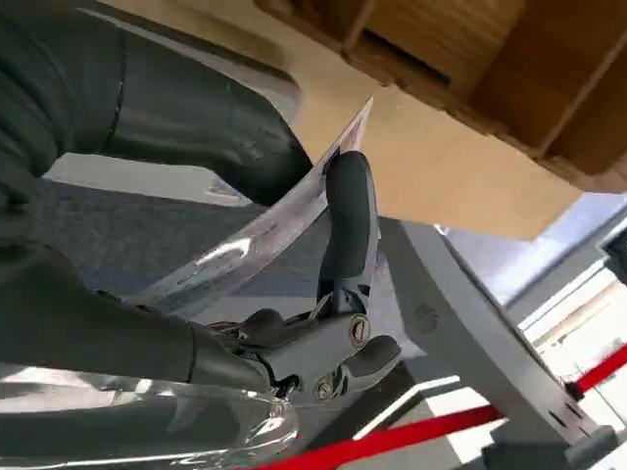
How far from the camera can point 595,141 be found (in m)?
0.200

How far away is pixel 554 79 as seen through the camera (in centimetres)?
18.6

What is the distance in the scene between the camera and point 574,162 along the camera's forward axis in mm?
208

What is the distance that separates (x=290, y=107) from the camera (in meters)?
0.243

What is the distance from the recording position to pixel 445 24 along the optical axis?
20.4cm

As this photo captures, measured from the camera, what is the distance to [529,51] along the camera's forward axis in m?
0.196

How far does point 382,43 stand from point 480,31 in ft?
0.164

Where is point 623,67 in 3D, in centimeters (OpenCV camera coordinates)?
(14.2, -7.7, 18.9)

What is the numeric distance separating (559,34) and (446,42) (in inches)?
1.99

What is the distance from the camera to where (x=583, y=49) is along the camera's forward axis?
0.574 ft

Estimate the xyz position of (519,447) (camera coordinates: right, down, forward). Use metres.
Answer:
(0.525, 0.544, 1.051)

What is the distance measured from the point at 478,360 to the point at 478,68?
3.560ft

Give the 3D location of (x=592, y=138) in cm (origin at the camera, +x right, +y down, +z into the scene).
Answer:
(13.6, -4.7, 20.1)

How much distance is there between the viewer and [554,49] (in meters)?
0.186

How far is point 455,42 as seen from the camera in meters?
0.210

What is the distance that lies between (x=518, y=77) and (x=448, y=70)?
35 millimetres
